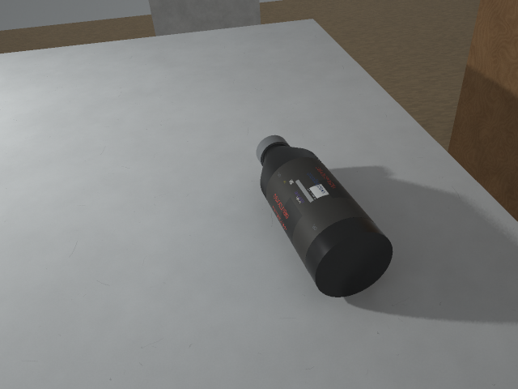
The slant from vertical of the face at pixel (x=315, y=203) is 69°.
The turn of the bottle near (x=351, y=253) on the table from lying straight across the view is 72°.
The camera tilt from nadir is 54°.
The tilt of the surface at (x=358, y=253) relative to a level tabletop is 90°.
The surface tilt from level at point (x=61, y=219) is 0°.
